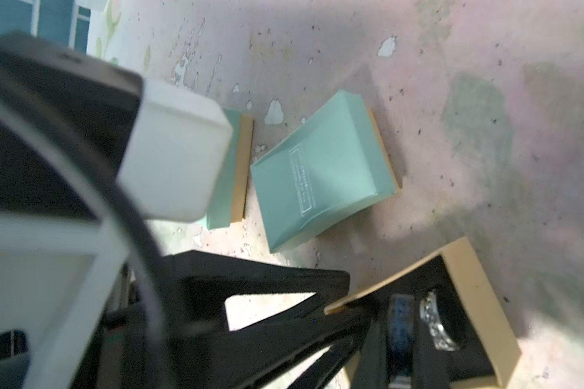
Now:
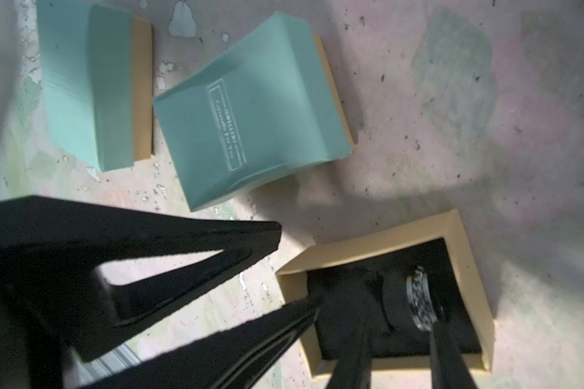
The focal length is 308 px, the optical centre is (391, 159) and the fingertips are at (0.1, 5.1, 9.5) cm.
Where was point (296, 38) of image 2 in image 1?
[353, 107]
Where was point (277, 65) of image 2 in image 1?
[339, 126]
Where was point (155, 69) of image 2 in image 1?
[252, 150]
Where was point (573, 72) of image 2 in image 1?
[573, 103]
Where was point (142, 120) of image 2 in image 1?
[239, 188]
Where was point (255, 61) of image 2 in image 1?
[324, 126]
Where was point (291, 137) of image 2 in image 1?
[348, 180]
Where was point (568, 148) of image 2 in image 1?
[583, 167]
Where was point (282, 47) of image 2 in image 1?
[343, 113]
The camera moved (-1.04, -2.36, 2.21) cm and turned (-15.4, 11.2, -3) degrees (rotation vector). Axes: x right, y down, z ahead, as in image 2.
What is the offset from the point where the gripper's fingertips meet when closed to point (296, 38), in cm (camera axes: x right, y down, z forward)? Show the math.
Match in image 1: (353, 107)
Lens distortion: small, but non-square pixels can throw off triangulation
Depth ≈ 11.0 cm
Right of the camera ≈ -3.4 cm
Down from the camera ≈ -4.0 cm
Offset = (right, down, depth) - fingertips = (-3.4, -4.0, 11.0) - (0.1, 5.1, 9.5) = (-3.5, -9.1, 1.5) cm
Between the fingers? no
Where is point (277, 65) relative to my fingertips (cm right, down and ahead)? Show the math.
Match in image 1: (339, 126)
Lens distortion: small
With the camera's turn undone = (339, 126) rotated by (15.4, -11.2, 3) degrees = (272, 28)
Disparity in y = 28 - 65 = -37 px
Pixels from centre = 28 - 159 = -131 px
Depth = (focal length * move down - pixels from centre * move ahead) / disparity = (308 * (-2.36) - (-131) * 2.21) / (-37) = (-726.88 - (-289.51)) / (-37) = -437.37 / (-37) = 11.8 cm
Right of the camera ≈ -4.4 cm
Down from the camera ≈ -3.4 cm
Offset = (right, down, depth) - fingertips = (-4.4, -3.4, 11.8) - (0.1, 5.1, 9.5) = (-4.5, -8.5, 2.3) cm
Between the fingers? no
